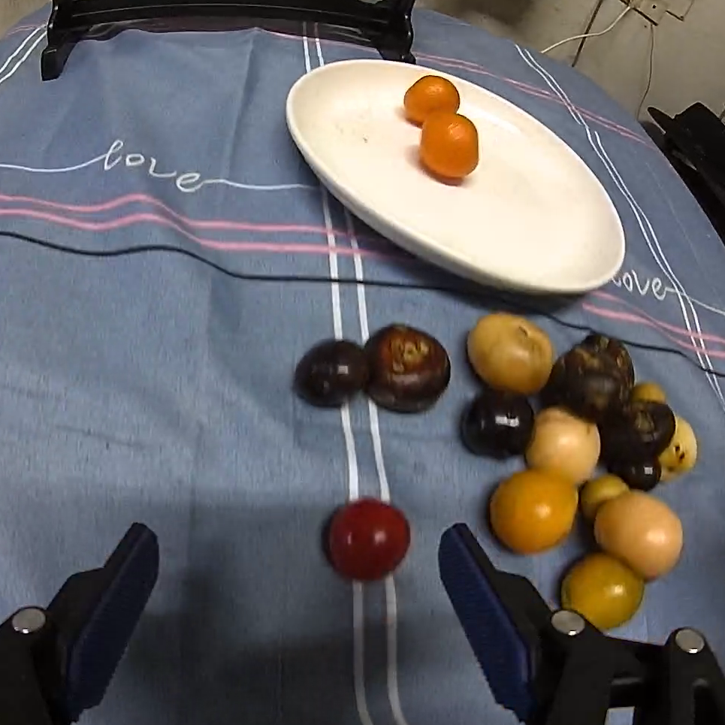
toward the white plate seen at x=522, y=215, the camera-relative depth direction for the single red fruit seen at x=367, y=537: farther
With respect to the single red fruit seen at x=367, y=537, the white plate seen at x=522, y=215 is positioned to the right in the frame.
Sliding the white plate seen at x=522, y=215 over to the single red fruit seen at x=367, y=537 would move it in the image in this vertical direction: down.
